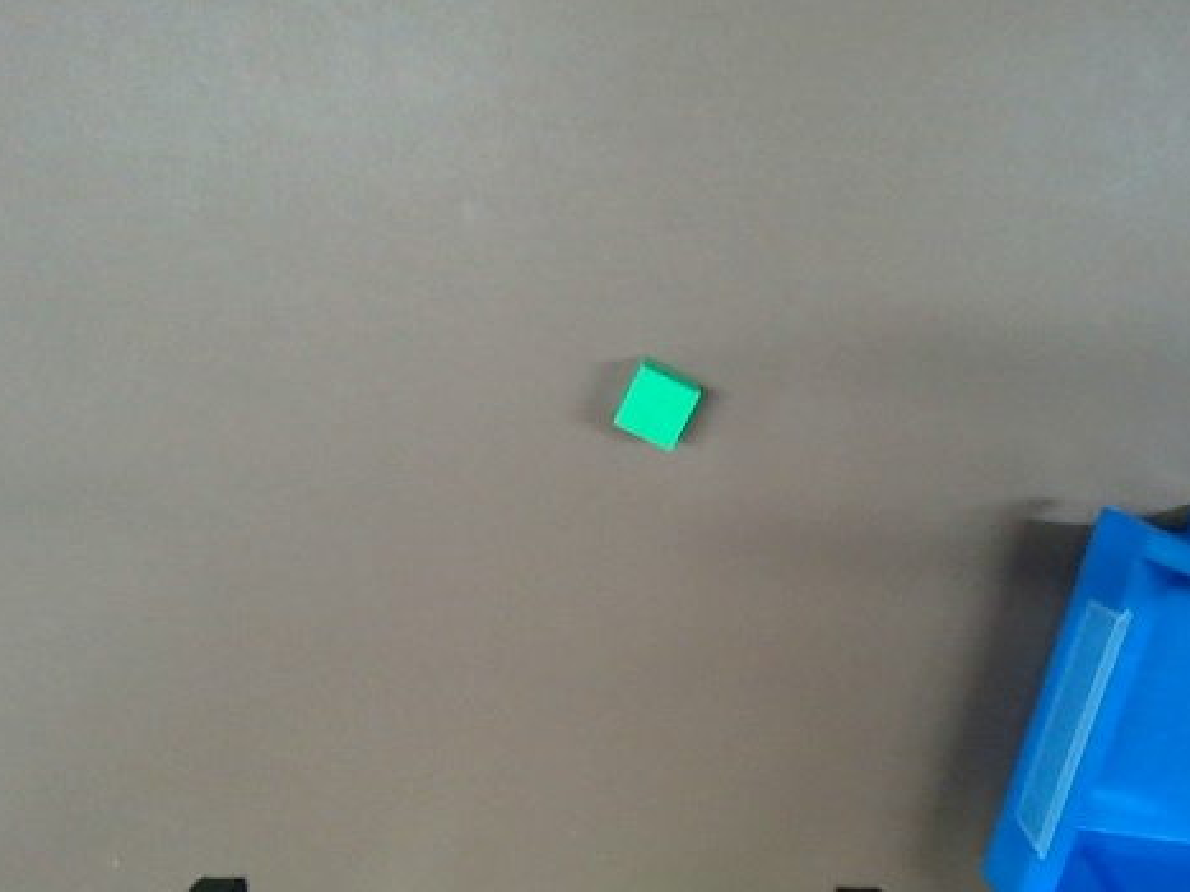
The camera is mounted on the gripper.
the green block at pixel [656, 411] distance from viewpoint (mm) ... 538
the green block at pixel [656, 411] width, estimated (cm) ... 4
